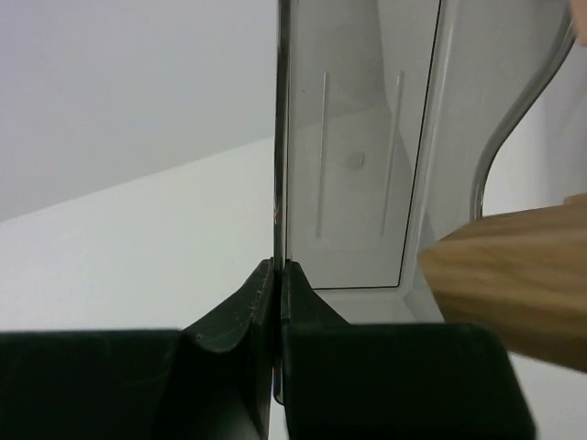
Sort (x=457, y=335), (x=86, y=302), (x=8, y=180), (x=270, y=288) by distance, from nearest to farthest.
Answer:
1. (x=457, y=335)
2. (x=270, y=288)
3. (x=86, y=302)
4. (x=8, y=180)

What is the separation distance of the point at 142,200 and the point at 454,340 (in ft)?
3.082

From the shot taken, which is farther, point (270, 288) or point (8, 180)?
point (8, 180)

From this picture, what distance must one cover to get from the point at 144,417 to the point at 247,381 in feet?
0.081

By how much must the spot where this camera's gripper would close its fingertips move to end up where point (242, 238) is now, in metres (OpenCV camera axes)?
(-0.110, 0.021, 0.627)

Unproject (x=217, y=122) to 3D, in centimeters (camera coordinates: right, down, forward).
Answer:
(-17.7, -22.0, 80.3)

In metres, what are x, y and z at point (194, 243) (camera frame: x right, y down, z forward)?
(-0.228, 0.051, 0.801)

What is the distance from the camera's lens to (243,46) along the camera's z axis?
2.104ft

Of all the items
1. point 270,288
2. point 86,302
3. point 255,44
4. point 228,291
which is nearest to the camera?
point 270,288

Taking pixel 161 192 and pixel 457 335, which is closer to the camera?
pixel 457 335

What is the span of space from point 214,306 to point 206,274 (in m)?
0.073

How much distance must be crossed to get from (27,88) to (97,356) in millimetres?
824

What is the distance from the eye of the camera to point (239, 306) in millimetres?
91

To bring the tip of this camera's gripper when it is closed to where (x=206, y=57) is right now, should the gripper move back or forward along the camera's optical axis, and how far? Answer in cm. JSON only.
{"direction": "forward", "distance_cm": 50.2}

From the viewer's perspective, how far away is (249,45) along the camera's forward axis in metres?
0.640

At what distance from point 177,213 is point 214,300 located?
23.8cm

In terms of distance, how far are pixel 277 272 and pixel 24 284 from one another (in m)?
1.015

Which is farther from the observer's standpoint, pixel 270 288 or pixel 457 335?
pixel 270 288

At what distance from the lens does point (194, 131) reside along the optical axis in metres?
0.817

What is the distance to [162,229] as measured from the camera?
0.836 meters

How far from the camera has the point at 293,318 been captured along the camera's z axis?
0.083 metres

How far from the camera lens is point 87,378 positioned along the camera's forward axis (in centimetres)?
3.1

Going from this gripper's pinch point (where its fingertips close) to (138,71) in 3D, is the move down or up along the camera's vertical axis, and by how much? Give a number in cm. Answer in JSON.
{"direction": "up", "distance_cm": 29.3}

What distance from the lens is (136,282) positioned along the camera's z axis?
794 millimetres

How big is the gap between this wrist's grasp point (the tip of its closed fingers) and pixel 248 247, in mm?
625

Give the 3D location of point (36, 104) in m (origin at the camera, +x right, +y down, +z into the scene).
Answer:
(-0.504, -0.225, 0.687)

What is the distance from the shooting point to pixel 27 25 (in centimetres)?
55.2
